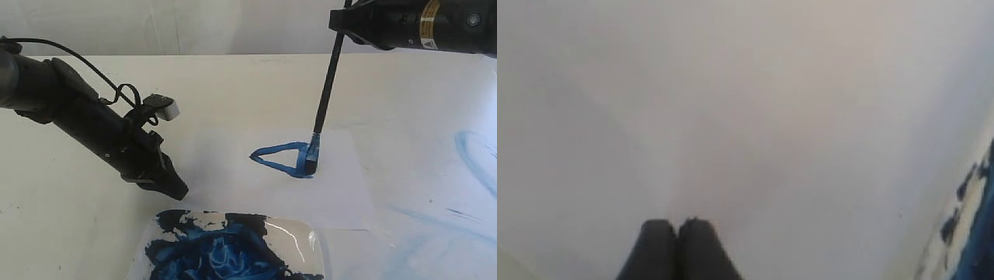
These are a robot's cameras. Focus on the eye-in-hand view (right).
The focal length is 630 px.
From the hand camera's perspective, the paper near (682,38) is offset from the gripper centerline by 0.03 m up.
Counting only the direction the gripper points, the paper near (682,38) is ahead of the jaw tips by 0.04 m.
